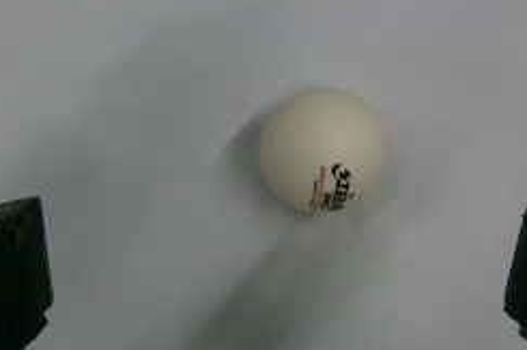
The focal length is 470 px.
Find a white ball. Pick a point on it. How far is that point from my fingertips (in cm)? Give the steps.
Where the fingertips would meet: at (274, 231), depth ≈ 11.4 cm
White ball: at (323, 134), depth ≈ 13.2 cm
Forward = object depth - fingertip depth = 13.2 - 11.4 = 1.8 cm
Right of the fingertips ≈ 1.6 cm
Down from the fingertips ≈ -2.6 cm
Total distance = √(forward² + right² + down²) = √(1.8² + 1.6² + (-2.6)²) = 3.5 cm
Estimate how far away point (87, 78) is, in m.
0.176
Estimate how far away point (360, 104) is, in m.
0.141
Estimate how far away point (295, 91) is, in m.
0.175
